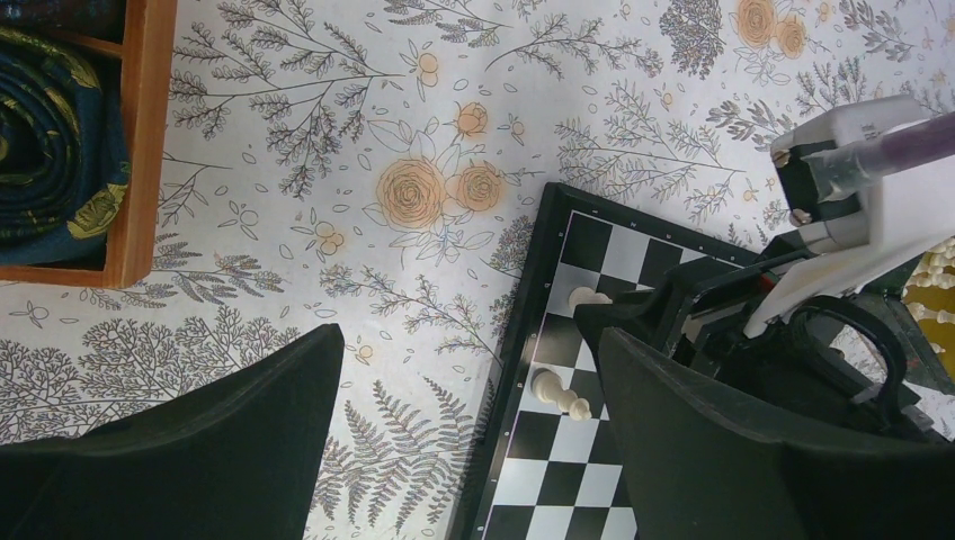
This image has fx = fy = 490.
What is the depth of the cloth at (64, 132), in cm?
16.5
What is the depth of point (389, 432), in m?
0.287
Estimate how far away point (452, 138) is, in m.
0.275
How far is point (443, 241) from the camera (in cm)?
28.2
